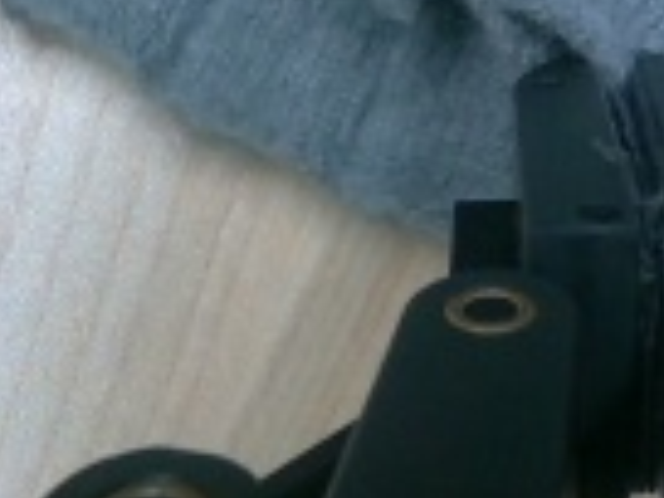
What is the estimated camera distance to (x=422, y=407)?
0.07m

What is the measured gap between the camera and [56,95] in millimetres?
129

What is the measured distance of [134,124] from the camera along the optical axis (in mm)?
128

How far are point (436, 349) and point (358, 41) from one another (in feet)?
0.17

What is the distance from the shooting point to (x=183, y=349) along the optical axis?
126mm

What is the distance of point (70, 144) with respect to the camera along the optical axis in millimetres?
129

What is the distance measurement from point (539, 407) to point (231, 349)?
6.4cm

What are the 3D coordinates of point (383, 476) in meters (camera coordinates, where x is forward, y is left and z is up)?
(0.062, -0.003, -0.013)

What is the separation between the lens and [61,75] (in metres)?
0.13

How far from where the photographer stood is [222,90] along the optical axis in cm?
12.6

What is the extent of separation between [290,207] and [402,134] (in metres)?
0.02

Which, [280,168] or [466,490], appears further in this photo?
[280,168]

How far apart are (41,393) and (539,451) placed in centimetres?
7.8

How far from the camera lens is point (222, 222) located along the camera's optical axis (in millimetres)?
127

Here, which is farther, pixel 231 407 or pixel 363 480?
pixel 231 407

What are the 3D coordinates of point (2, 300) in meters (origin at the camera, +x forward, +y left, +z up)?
(0.128, 0.036, -0.005)

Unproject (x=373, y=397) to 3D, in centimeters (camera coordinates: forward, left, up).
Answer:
(6.9, -0.3, -0.9)

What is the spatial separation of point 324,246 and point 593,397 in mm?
49

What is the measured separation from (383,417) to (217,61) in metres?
0.07

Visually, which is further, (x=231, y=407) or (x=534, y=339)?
(x=231, y=407)

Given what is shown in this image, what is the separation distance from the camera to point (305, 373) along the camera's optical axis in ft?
0.41
